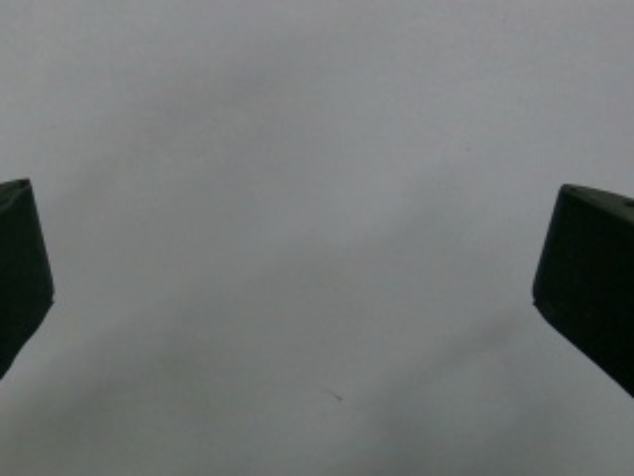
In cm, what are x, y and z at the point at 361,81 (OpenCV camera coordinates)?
(1.3, -4.8, 15.5)

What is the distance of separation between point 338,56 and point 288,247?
0.212 feet

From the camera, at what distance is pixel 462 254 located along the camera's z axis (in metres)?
0.140

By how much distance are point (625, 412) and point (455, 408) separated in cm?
4.3

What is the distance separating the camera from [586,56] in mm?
167

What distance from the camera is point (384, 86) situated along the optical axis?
0.156 metres

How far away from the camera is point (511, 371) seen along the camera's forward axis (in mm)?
131

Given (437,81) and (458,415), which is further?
(437,81)

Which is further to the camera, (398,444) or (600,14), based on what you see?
(600,14)

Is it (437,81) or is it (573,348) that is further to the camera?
(437,81)

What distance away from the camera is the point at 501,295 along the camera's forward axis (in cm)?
13.8

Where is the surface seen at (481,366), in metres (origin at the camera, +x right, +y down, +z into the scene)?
(0.041, 0.033, 0.131)

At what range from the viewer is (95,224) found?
132 mm

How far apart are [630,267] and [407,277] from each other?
0.063 meters

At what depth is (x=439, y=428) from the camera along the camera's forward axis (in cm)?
12.5

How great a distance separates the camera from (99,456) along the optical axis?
0.374 feet

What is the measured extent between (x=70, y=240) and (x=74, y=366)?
34 millimetres

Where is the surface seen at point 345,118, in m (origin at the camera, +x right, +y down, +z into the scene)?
(0.008, -0.035, 0.151)

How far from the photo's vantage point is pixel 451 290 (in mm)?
137

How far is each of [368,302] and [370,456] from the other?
0.038 m

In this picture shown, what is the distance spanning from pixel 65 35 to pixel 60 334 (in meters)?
0.095
